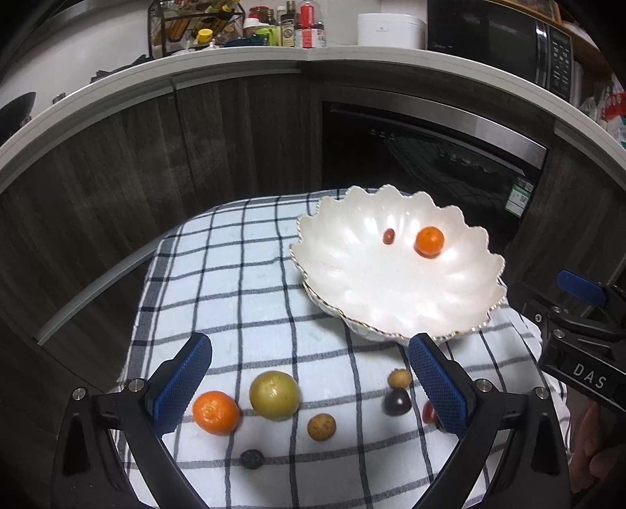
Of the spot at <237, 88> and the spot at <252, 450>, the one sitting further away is the spot at <237, 88>.
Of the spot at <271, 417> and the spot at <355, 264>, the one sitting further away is the spot at <355, 264>.
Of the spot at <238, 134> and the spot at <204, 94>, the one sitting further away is the spot at <238, 134>.
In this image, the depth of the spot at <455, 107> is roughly 35.6 cm.
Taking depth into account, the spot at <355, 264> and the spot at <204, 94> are 47.0 cm apart.
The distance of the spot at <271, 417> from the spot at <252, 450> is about 4.0 cm.
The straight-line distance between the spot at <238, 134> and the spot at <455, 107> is 50.8 cm.
